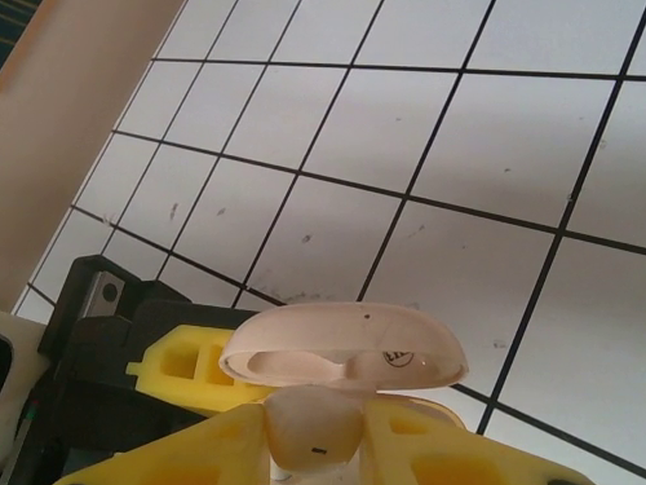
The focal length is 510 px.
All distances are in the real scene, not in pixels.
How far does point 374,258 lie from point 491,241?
0.076 m

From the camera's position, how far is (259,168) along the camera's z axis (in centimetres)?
43.3

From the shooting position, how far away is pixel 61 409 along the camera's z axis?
0.440ft

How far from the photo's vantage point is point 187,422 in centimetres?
14.3

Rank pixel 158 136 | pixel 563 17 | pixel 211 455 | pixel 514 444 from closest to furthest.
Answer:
pixel 211 455
pixel 514 444
pixel 563 17
pixel 158 136

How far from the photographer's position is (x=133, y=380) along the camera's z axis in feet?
0.432

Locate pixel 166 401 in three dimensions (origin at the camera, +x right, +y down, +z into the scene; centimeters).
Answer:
(-4.4, 4.5, 14.1)

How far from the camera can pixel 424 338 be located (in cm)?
10.4

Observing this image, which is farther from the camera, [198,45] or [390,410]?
[198,45]

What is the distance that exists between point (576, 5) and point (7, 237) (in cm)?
62.4

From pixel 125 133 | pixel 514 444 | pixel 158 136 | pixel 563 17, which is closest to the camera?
pixel 514 444

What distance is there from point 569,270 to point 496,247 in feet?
0.135

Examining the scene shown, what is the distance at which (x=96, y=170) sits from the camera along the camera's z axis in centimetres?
57.9

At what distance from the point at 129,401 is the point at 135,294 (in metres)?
0.044

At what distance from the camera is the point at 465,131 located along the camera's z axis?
0.341 meters

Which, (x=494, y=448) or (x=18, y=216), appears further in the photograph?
(x=18, y=216)

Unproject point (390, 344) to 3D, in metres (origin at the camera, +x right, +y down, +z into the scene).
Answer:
(0.013, 0.020, 0.102)

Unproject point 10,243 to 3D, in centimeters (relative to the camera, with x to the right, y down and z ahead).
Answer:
(-38.1, 0.2, 60.3)

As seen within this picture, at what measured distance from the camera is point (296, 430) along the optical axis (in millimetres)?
85

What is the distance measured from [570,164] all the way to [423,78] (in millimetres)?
130

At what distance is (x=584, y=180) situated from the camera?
28.9cm

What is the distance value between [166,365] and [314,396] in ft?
0.199

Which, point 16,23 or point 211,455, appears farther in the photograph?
point 16,23
